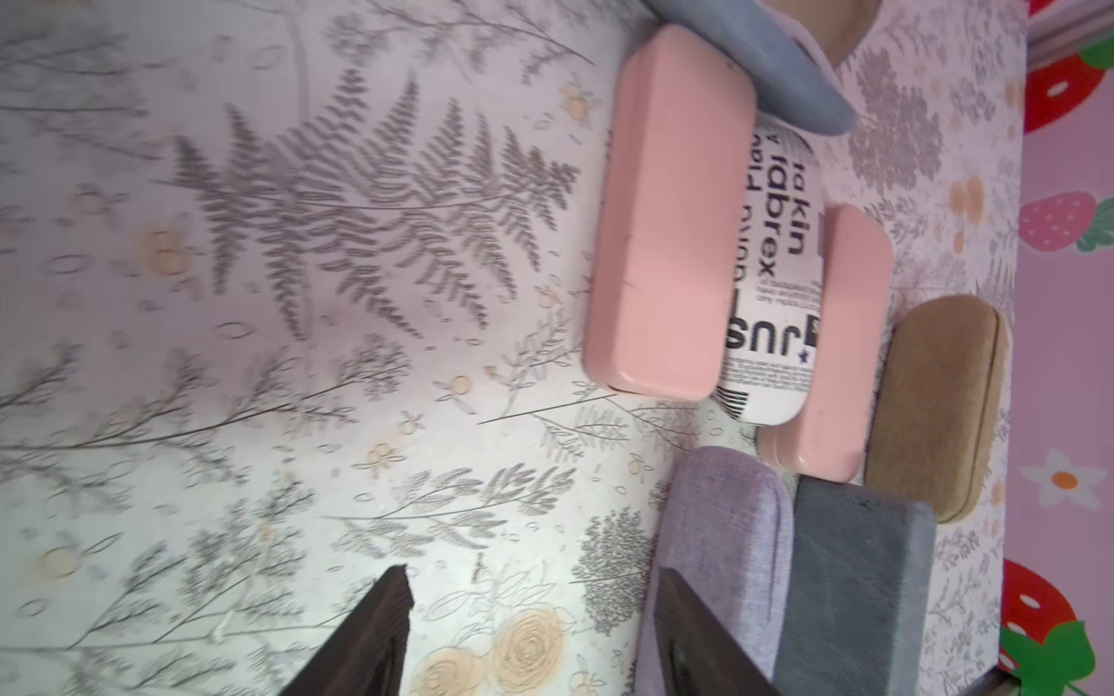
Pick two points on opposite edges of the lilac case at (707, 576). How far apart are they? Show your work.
Actual span ≈ 6.4 cm
Opposite edges: (652, 566), (787, 591)
Apparent span = √((787 − 652)² + (591 − 566)²) = 137 px
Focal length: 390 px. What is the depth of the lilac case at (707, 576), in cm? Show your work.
Distance from the camera = focal length × actual span / apparent span = 390 × 6.4 / 137 = 18.2 cm
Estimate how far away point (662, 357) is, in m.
0.18
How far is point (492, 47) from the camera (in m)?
0.17
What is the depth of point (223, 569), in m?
0.14
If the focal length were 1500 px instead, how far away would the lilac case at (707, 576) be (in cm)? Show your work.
Distance from the camera = focal length × actual span / apparent span = 1500 × 6.4 / 137 = 70.1 cm
